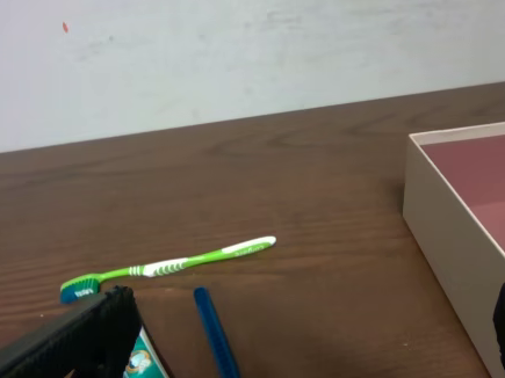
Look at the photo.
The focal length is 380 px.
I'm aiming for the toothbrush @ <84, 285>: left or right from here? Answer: left
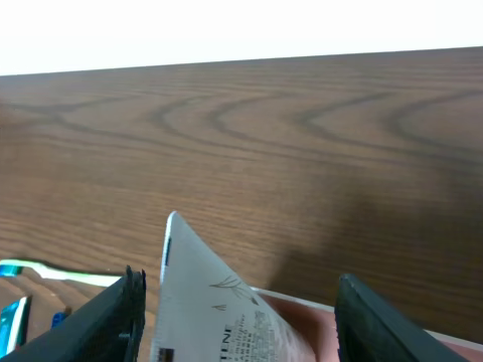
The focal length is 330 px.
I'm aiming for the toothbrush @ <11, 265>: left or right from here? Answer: left
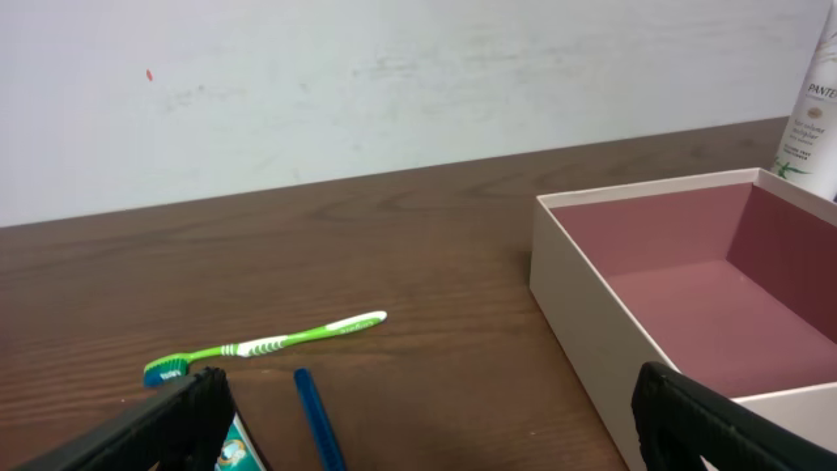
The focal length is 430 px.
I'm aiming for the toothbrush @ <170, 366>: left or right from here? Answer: left
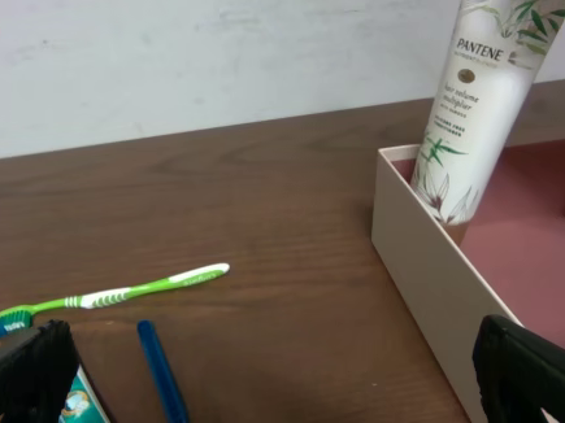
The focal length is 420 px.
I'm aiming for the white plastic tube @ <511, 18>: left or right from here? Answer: right
